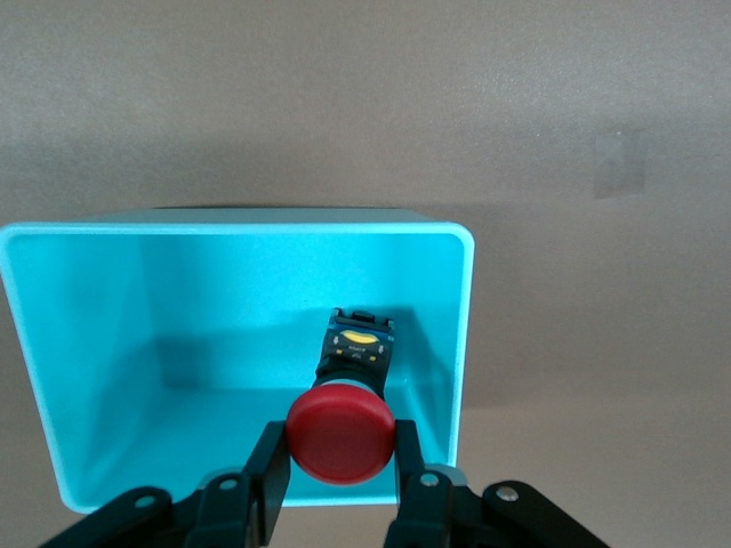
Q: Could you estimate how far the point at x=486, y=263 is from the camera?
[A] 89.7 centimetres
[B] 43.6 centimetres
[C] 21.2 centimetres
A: C
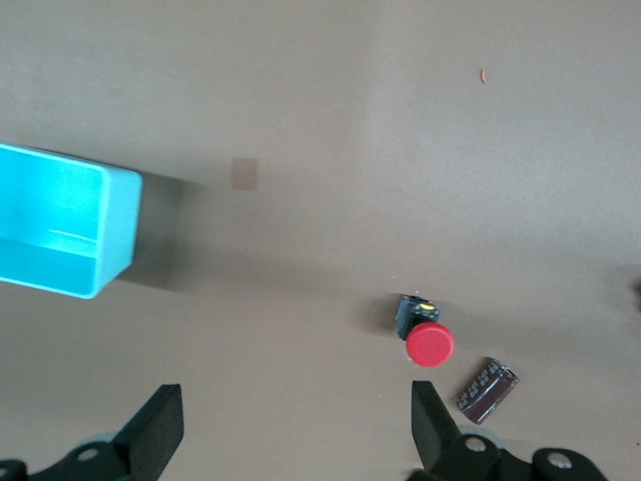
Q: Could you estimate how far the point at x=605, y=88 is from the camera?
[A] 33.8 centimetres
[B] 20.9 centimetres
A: A
